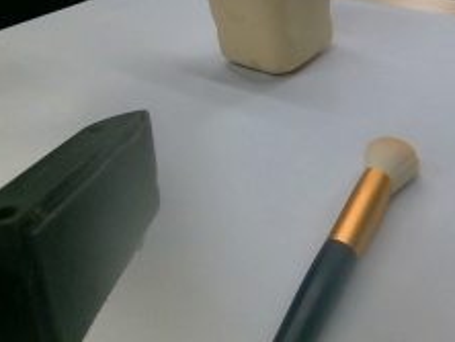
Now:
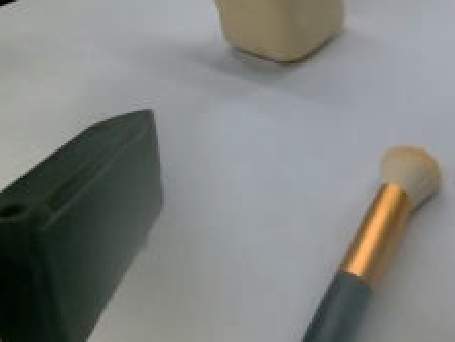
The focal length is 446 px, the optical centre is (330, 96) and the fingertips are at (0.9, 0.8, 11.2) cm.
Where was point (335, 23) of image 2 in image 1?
[324, 39]
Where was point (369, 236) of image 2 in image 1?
[354, 211]
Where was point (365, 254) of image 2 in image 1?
[351, 226]
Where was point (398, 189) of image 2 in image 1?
[380, 172]
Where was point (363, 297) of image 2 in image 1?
[349, 264]
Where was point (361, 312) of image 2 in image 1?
[346, 278]
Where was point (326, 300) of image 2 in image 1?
[313, 267]
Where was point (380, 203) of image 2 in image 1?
[364, 184]
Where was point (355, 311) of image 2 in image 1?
[341, 276]
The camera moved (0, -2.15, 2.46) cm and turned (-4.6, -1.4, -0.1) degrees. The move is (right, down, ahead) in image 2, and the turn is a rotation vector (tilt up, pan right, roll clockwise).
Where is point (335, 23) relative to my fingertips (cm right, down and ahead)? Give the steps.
In image 1: (324, 39)
Lens distortion: small
With the camera's turn undone = (324, 39) rotated by (4.6, 1.4, 0.1) degrees = (335, 2)
Shift in y = 2 - 23 = -21 px
Pixels from centre = 2 - 96 = -94 px
Depth = (focal length × move down - pixels from centre × move ahead) / shift = (446 × (-2.15) - (-94) × 2.46) / (-21) = (-958.9 - (-231.24)) / (-21) = -727.66 / (-21) = 34.7 cm
Right of the camera = (x - centre x) × depth / focal length = (335 - 330) × 34.7 / 446 = 0.4 cm
Down from the camera = (y - centre y) × depth / focal length = (23 - 96) × 34.7 / 446 = -5.7 cm
From the fingertips = (right, down, depth) - fingertips = (0.4, -5.7, 34.7) - (0.9, 0.8, 11.2) = (-0.5, -6.5, 23.5) cm
If I closed now, would that point be between the fingertips? no
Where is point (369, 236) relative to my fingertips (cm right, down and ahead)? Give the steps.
In image 1: (354, 211)
Lens distortion: small
With the camera's turn undone = (354, 211) rotated by (4.6, 1.4, 0.1) degrees = (364, 174)
Shift in y = 174 - 236 = -62 px
Pixels from centre = 174 - 96 = 78 px
Depth = (focal length × move down - pixels from centre × move ahead) / shift = (446 × (-2.15) - 78 × 2.46) / (-62) = (-958.9 - 191.88) / (-62) = -1150.78 / (-62) = 18.6 cm
Right of the camera = (x - centre x) × depth / focal length = (369 - 330) × 18.6 / 446 = 1.6 cm
Down from the camera = (y - centre y) × depth / focal length = (236 - 96) × 18.6 / 446 = 5.8 cm
From the fingertips = (right, down, depth) - fingertips = (1.6, 5.8, 18.6) - (0.9, 0.8, 11.2) = (0.7, 5.0, 7.4) cm
If I closed now, would that point be between the fingertips? no
